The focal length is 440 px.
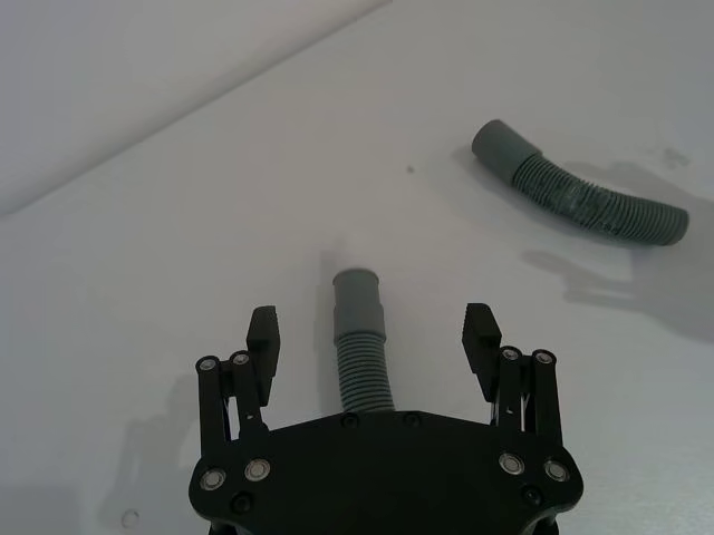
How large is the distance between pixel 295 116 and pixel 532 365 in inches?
9.94

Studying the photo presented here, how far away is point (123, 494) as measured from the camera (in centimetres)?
18.7

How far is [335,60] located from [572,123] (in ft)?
0.640

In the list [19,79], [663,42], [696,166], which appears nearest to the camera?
[19,79]

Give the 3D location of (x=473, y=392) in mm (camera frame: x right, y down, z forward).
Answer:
(59, 62, 219)

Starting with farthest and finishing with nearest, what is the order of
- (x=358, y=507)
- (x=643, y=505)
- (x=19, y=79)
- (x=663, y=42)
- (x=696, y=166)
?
(x=663, y=42), (x=696, y=166), (x=19, y=79), (x=643, y=505), (x=358, y=507)

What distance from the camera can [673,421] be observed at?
21.2cm

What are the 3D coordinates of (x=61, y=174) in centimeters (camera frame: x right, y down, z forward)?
(-19.8, -6.4, 29.3)

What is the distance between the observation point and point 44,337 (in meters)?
0.225

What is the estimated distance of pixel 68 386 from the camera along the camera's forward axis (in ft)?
0.692

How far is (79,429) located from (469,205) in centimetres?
24.9

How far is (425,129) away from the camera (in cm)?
32.5

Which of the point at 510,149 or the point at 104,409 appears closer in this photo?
the point at 104,409

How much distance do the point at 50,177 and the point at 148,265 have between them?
0.111m

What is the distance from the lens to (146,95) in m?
0.301

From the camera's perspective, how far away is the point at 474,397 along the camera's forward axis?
21.8 cm

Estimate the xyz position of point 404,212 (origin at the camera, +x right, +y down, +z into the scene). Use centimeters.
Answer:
(3.1, -3.6, 28.2)

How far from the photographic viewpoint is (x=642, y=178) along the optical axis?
303 mm

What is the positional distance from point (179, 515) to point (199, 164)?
20.8cm

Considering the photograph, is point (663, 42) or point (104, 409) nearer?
point (104, 409)

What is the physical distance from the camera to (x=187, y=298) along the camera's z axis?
24.0 cm

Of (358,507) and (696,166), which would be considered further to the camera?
(696,166)

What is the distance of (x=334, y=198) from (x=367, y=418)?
0.196 meters
